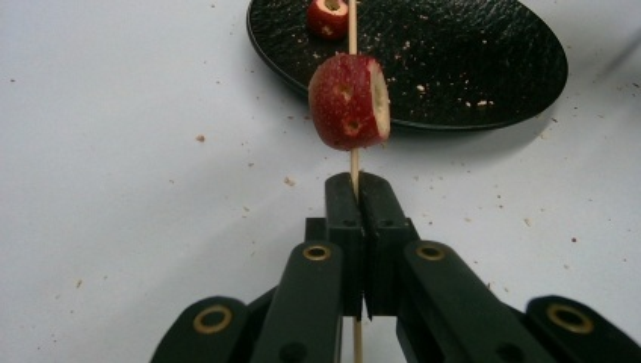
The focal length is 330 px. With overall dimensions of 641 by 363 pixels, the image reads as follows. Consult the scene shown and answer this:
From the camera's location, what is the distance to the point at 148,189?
5.99 inches

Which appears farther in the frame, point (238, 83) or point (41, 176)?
point (238, 83)

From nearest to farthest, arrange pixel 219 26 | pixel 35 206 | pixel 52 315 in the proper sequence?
1. pixel 52 315
2. pixel 35 206
3. pixel 219 26

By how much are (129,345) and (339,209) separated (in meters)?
0.092

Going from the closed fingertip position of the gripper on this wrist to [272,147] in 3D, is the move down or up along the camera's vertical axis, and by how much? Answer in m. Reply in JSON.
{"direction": "up", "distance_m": 0.026}

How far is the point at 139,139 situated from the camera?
0.558 feet

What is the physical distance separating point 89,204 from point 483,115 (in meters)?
0.195

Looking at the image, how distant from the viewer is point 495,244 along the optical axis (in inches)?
5.84

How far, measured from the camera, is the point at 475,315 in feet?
0.172

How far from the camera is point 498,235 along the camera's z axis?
15.1 centimetres

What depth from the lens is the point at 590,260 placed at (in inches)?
5.76

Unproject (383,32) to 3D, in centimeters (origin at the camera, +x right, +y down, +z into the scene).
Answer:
(4.5, -10.8, 23.6)

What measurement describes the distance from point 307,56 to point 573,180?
0.540ft

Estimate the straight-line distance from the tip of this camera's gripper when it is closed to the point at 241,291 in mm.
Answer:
56

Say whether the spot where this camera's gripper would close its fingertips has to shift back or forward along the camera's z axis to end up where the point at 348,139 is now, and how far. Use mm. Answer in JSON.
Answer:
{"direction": "back", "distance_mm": 27}

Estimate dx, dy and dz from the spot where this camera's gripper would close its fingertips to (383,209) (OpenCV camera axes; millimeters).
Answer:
(6, 0, -30)

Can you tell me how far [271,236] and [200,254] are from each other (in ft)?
0.098

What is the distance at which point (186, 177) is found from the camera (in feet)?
0.518

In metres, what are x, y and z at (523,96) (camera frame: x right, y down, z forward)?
(0.116, -0.049, 0.187)

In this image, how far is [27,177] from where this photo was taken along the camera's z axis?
152mm

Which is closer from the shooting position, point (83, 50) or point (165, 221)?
point (165, 221)

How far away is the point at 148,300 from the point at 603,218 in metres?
0.210

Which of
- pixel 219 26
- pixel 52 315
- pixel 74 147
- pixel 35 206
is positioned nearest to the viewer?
pixel 52 315

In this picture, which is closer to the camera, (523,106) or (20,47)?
(523,106)

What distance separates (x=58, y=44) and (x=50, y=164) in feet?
0.353

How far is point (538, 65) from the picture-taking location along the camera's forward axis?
20.7 cm

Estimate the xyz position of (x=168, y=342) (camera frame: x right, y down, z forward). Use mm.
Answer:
(-24, 25, 52)
